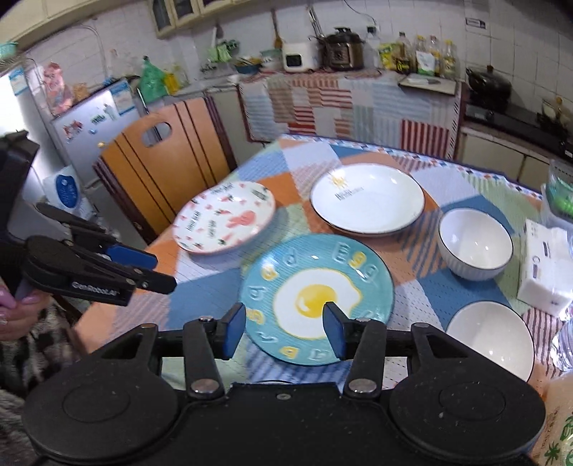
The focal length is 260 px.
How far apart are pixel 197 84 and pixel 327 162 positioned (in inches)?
81.61

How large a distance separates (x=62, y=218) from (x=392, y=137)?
1357 mm

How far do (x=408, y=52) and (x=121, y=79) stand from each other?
1.497 meters

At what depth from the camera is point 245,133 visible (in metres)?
1.760

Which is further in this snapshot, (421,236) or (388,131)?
(388,131)

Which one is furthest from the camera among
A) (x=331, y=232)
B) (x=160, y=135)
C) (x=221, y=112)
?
(x=221, y=112)

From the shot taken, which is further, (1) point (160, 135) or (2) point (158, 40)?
(2) point (158, 40)

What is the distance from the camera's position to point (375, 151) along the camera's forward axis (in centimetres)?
58.1

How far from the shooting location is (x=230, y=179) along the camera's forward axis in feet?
2.034

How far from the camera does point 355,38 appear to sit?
1110 millimetres

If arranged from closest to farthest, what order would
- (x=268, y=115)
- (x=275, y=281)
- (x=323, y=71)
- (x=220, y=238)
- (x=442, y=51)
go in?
(x=275, y=281)
(x=220, y=238)
(x=442, y=51)
(x=323, y=71)
(x=268, y=115)

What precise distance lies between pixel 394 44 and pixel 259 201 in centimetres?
136.8

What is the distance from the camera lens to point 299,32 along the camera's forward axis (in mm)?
1342

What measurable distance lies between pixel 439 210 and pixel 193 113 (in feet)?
2.222

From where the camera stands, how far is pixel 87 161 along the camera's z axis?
101.4cm

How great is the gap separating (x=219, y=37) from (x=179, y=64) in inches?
19.80

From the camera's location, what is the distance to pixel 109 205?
4.091ft

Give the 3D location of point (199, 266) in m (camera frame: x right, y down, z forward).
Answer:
(-0.137, 0.027, 0.438)

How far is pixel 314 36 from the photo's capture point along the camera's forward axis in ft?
4.298

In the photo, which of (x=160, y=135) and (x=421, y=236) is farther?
(x=160, y=135)

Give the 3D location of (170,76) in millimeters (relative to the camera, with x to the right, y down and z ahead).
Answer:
(-997, -1576, 1897)

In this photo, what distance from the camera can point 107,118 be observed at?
98.7 centimetres

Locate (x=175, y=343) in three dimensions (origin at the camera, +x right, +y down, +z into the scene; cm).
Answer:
(-3.7, 3.3, 8.6)
